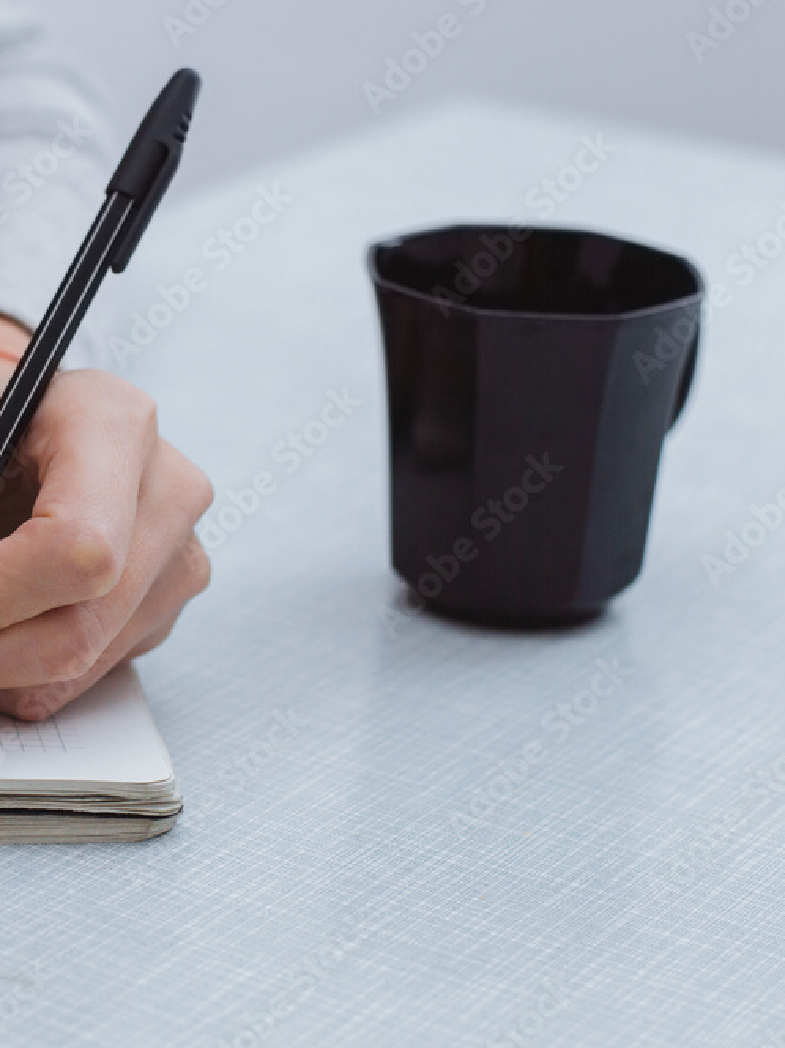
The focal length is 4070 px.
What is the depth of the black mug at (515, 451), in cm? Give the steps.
Edges: (535, 227), (535, 625)
True span ~ 8.7 cm
Span in the image = 625 - 227 = 398 px
Distance from the camera = focal length * true span / span in the image = 4070 * 8.7 / 398 = 89.0 cm
